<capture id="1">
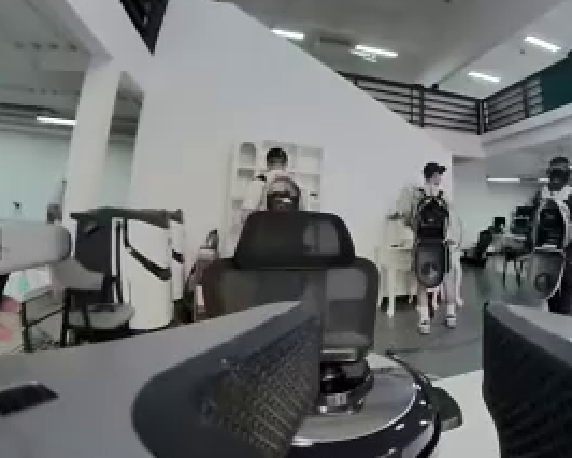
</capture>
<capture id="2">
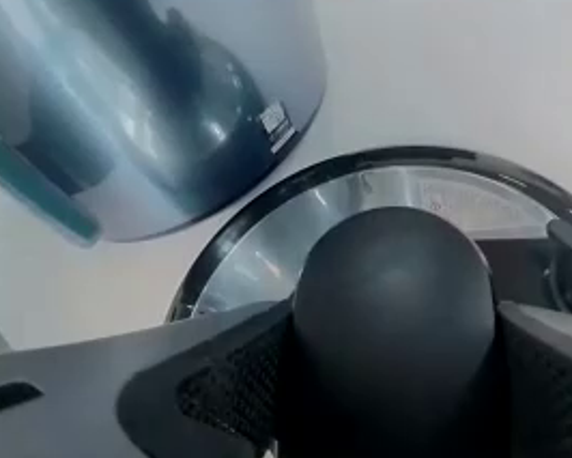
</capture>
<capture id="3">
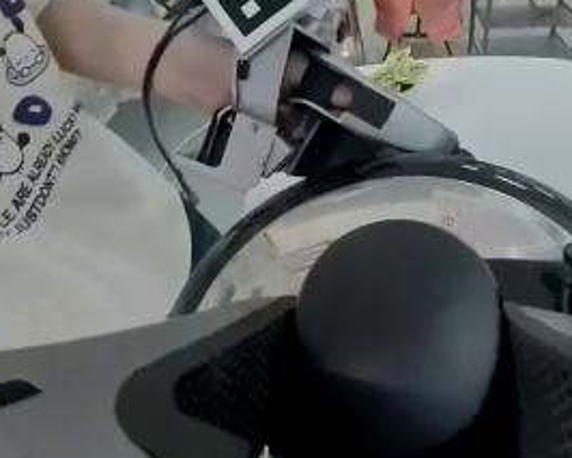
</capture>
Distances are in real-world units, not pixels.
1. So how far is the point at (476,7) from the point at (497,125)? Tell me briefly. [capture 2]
0.18 m
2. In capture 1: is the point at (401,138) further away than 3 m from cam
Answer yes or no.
Yes
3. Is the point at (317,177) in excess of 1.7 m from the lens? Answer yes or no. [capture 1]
Yes
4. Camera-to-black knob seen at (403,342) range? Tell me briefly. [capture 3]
Depth: 0.08 m.
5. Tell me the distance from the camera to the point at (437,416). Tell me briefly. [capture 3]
Depth: 0.07 m.
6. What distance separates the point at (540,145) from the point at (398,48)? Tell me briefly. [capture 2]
Close to 0.16 m.
